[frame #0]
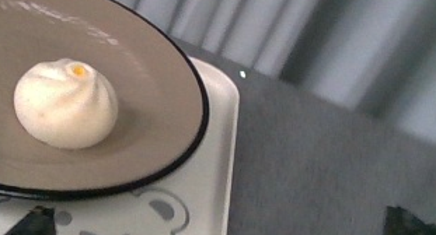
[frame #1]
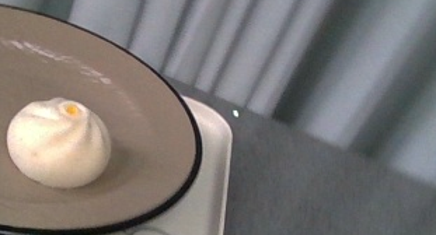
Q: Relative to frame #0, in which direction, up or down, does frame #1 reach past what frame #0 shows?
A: Up.
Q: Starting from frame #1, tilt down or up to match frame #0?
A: Down.
